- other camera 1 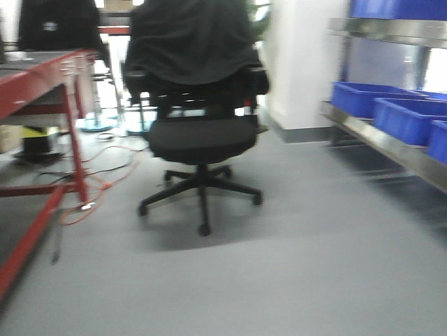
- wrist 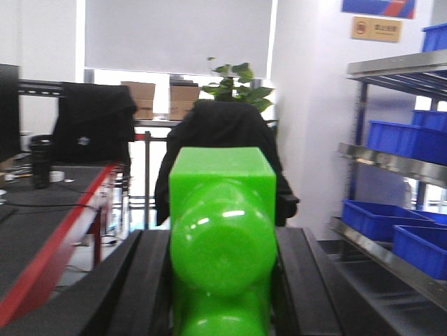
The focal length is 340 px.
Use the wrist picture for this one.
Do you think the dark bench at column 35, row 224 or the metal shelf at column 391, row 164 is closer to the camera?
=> dark bench
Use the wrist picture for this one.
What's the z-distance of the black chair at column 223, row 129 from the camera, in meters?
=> 1.74
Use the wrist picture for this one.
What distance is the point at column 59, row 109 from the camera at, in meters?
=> 1.70
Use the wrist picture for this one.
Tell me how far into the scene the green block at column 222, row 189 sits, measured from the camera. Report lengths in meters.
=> 0.10
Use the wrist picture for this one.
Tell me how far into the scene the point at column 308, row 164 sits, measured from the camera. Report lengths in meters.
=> 2.35
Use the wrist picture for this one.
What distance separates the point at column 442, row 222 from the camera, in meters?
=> 2.26
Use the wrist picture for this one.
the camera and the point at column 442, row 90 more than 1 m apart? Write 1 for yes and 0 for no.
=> 1
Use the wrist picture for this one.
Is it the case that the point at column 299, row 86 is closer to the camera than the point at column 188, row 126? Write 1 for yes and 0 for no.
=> 0
